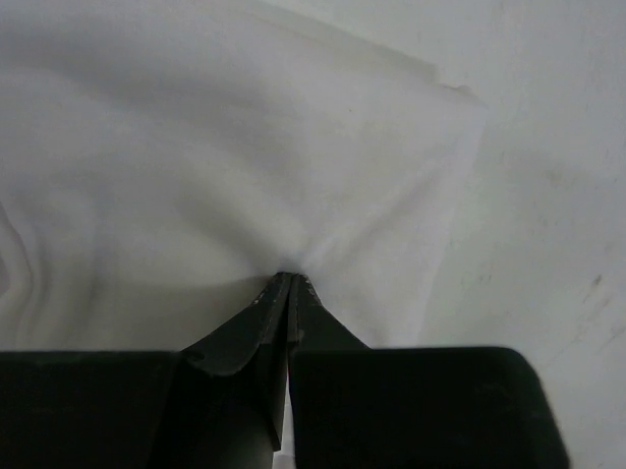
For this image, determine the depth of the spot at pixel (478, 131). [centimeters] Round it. Approximately 19 cm
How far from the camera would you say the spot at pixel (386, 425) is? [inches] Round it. Approximately 1 in
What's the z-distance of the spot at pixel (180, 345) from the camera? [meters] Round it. Approximately 0.14 m
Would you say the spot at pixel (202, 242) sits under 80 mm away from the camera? No
